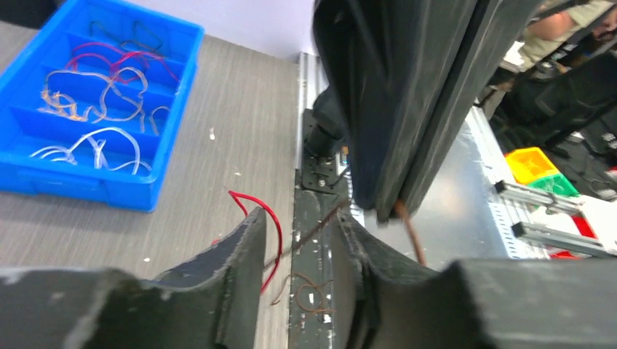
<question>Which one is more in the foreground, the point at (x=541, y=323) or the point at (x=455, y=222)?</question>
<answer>point at (x=541, y=323)</answer>
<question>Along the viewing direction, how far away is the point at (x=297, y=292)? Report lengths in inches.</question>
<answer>17.4</answer>
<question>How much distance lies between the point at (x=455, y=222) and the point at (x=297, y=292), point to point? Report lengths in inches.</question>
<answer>14.9</answer>
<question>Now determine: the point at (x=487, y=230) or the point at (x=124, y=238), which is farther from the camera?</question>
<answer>point at (x=487, y=230)</answer>
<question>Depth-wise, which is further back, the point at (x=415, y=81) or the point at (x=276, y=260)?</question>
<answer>point at (x=276, y=260)</answer>
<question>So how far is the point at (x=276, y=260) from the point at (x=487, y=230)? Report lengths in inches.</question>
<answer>18.7</answer>
